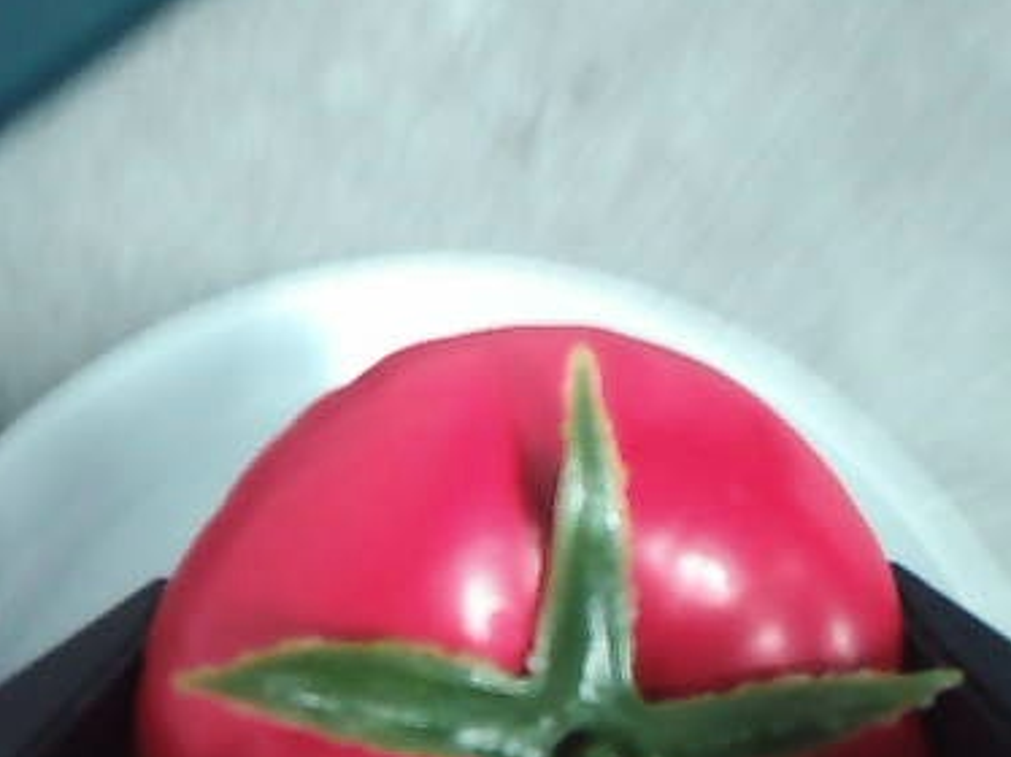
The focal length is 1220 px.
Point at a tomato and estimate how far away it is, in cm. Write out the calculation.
Position in the image: (455, 636)
Edge pixels: (150, 643), (901, 643)
Span in pixels = 901 - 150 = 751 px
Physical span ≈ 6.5 cm
Depth = focal length × physical span / span in pixels = 1220 × 6.5 / 751 = 10.6 cm
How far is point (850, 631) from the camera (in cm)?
10.4
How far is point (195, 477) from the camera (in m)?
0.209
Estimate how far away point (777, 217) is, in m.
0.276
